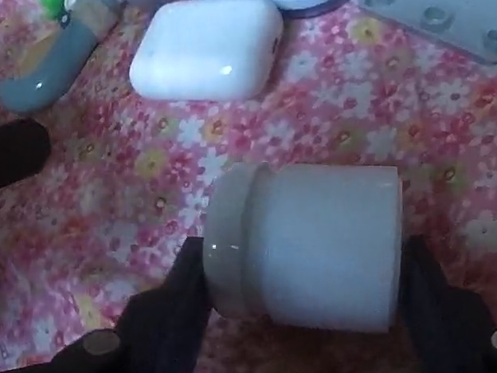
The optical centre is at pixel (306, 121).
Query: xyz of the small white cylindrical jar relative to the camera, in mm, axes x right, y down, z forward.
Result: [0, 26, 100]
